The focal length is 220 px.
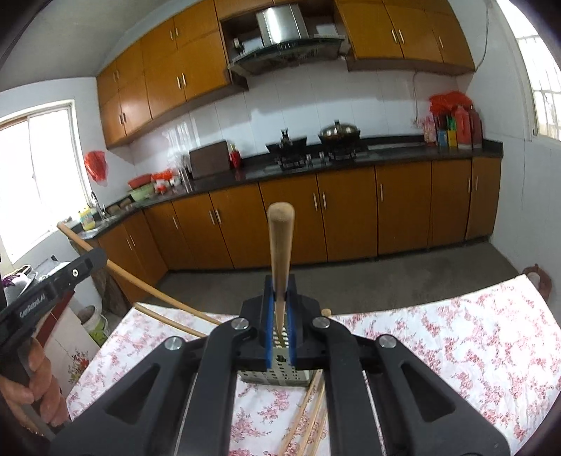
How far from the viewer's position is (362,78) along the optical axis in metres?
1.340

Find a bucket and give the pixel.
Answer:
[95, 323]

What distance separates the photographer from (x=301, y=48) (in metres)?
1.023

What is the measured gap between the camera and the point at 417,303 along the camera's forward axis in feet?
3.296

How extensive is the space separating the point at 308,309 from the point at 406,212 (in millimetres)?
1423

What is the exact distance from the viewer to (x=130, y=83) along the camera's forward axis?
4.190 feet

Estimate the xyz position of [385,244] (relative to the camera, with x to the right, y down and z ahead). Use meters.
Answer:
(0.736, 0.107, 1.371)

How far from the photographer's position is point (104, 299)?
1.381 meters

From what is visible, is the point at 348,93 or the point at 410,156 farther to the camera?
the point at 348,93

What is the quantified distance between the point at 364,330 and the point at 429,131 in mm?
1749

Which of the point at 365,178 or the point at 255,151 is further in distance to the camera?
the point at 255,151

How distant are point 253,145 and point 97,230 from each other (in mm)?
1472

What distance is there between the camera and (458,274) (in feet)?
3.468

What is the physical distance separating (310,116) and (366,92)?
52.8 centimetres

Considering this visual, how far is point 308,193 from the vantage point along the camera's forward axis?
130.7cm

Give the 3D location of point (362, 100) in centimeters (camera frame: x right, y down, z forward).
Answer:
(67.0, -103.7, 143.0)

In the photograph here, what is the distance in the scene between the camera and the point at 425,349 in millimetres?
275

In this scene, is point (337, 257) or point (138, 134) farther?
point (138, 134)
